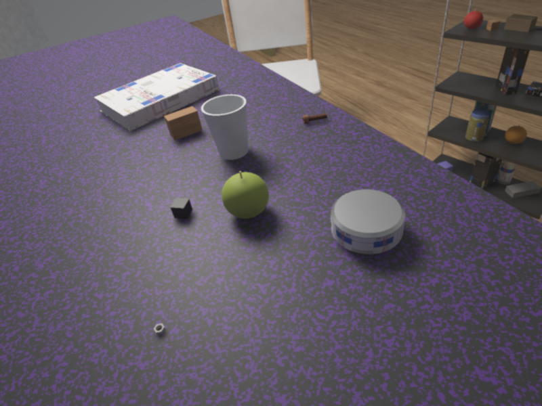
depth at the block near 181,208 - 0.514 m
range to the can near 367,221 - 0.429 m
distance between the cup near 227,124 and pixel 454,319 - 0.399 m
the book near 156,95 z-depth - 0.793 m
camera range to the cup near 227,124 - 0.579 m
